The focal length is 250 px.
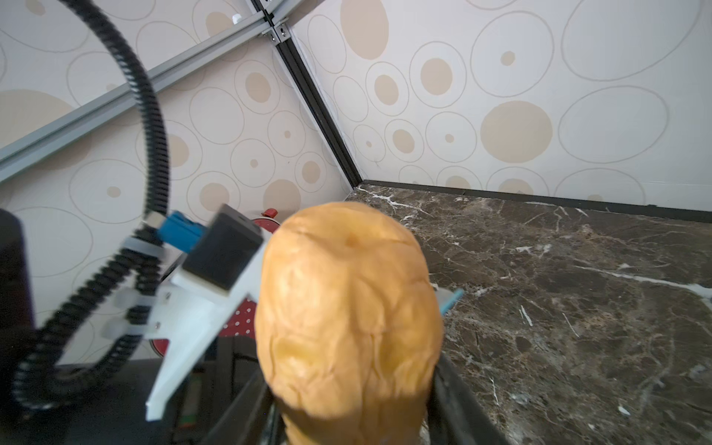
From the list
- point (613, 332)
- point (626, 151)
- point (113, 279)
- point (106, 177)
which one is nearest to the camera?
point (113, 279)

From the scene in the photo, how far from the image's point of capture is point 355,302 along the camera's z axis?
0.208 ft

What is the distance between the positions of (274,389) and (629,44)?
17.67 inches

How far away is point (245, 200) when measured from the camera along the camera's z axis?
0.58 m

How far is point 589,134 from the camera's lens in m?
0.35

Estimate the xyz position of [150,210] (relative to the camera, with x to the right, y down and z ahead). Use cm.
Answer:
(-9.8, -0.5, 11.9)

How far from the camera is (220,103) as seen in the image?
518 mm

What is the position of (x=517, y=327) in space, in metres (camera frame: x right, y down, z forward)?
(0.202, 0.123, 0.308)

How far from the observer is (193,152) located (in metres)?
0.50

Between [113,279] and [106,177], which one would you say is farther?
[106,177]

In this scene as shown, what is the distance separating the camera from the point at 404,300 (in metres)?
0.07

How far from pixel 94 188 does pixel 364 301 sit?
56.4 centimetres

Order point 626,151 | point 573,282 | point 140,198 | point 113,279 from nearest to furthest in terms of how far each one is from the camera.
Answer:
point 113,279 → point 573,282 → point 626,151 → point 140,198

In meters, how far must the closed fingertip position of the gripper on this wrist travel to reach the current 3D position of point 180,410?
0.09

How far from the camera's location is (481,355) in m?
0.30

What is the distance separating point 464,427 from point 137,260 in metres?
0.14

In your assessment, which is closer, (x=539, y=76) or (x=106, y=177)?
(x=539, y=76)

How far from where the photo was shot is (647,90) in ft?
0.95

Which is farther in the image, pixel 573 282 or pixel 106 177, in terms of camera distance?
pixel 106 177

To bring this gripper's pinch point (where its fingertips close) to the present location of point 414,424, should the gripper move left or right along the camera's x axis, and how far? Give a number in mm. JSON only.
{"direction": "right", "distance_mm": 17}

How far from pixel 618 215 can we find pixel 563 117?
5.82 inches

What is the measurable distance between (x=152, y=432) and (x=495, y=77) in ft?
1.64

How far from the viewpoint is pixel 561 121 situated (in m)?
0.36

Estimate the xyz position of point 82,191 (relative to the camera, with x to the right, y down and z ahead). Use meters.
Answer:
(-0.446, -0.045, 0.405)

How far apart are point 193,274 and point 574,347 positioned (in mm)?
367

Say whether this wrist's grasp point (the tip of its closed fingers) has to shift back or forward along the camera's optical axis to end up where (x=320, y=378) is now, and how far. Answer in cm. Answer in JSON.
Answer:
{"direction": "back", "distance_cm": 3.3}

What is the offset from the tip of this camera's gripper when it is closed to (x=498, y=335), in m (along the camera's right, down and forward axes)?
(0.180, 0.083, 0.216)
